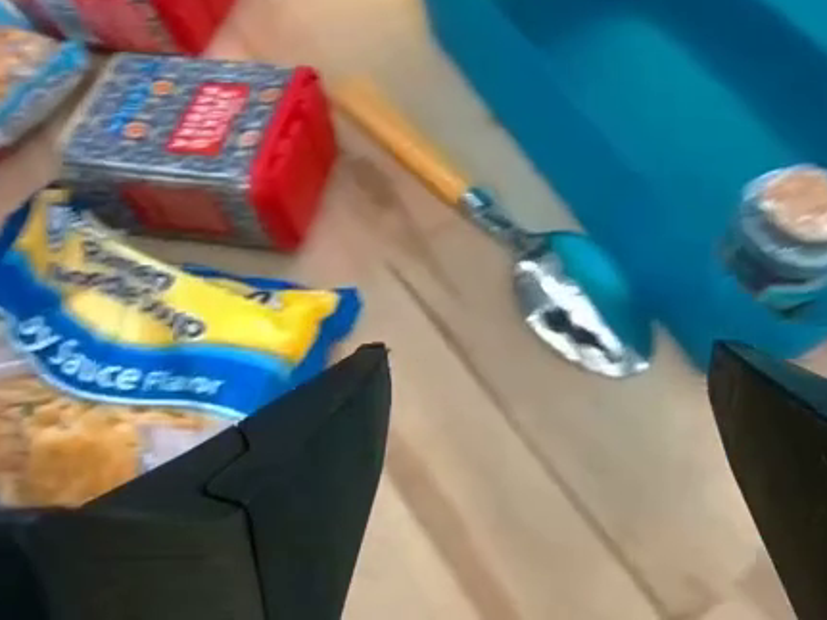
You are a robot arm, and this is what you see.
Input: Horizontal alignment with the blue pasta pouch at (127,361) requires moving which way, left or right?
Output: left
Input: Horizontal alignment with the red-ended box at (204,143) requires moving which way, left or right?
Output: left
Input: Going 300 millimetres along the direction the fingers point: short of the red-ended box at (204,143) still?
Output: no
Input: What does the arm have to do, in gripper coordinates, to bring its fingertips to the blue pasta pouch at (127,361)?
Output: left 129 millimetres; down 38 millimetres; forward 75 millimetres
